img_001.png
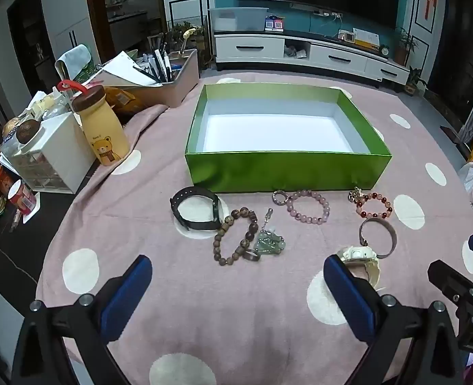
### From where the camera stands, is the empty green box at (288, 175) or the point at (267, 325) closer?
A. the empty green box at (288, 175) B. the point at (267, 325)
B

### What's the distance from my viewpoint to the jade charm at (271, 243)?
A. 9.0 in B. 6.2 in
A

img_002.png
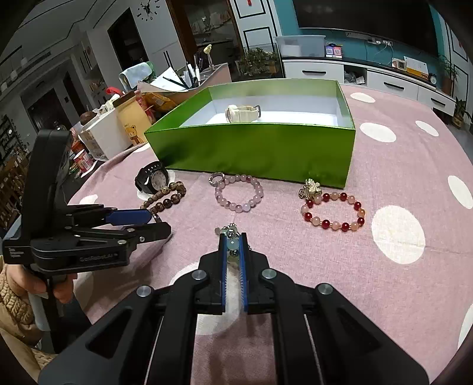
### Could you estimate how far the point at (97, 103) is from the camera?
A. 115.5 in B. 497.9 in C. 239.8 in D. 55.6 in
A

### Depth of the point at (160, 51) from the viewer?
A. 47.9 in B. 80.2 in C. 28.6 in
B

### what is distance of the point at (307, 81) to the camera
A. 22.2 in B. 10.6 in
B

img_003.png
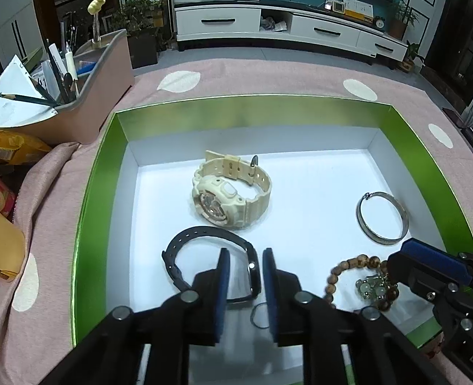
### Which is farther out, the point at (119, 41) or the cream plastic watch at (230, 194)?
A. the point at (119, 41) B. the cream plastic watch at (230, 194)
A

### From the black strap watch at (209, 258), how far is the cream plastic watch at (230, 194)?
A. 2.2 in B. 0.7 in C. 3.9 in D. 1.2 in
A

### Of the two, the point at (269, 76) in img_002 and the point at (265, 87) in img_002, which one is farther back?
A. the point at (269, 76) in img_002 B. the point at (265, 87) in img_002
A

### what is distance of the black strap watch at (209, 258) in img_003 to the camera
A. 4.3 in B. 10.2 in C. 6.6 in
C

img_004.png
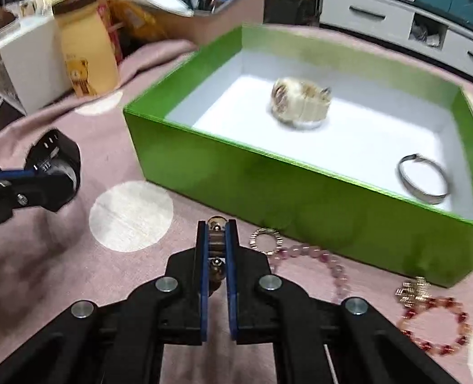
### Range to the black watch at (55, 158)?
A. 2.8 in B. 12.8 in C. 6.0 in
C

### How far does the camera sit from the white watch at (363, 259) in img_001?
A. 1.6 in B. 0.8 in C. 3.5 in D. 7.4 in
D

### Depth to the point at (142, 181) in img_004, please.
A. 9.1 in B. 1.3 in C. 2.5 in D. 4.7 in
A

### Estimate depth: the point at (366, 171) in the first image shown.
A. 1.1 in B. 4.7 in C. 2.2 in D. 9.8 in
D

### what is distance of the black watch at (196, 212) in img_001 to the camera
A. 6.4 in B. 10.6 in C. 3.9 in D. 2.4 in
B

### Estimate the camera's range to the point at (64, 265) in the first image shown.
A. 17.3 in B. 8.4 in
B

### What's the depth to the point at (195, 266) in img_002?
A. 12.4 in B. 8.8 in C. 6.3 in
C

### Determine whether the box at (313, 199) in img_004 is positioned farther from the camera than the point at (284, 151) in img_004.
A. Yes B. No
B

